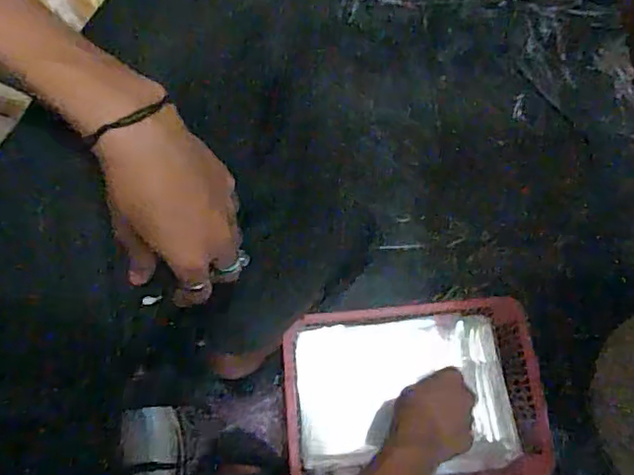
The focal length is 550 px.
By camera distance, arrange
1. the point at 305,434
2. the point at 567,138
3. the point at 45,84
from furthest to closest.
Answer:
the point at 567,138
the point at 305,434
the point at 45,84

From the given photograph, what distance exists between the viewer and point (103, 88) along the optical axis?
0.30m

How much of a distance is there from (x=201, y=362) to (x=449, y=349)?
287 millimetres

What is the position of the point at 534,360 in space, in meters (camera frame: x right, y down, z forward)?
(0.252, 0.143, 0.622)

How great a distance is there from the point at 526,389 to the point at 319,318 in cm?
25.3

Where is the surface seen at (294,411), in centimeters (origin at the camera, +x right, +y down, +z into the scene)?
(-2.3, 19.2, 60.8)

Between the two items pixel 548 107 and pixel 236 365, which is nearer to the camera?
pixel 236 365

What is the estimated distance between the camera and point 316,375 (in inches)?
24.49

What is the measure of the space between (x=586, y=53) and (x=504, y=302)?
430 millimetres

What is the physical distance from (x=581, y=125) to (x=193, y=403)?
640 millimetres

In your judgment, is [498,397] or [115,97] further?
[498,397]

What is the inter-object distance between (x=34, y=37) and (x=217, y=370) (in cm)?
43.1

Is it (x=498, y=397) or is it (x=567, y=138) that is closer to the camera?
(x=498, y=397)

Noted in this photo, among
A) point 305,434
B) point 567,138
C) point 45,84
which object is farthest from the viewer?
point 567,138

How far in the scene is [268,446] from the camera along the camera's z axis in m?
0.62

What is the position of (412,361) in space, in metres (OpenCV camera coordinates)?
(0.110, 0.141, 0.619)

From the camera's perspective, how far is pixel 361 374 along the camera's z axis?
2.039 ft

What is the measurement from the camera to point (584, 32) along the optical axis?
80.9 centimetres

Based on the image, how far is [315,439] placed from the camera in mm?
593

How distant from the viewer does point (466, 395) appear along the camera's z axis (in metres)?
0.51

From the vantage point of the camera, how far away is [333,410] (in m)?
0.61

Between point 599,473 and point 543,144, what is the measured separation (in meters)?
0.44

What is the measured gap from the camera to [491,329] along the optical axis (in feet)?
2.06
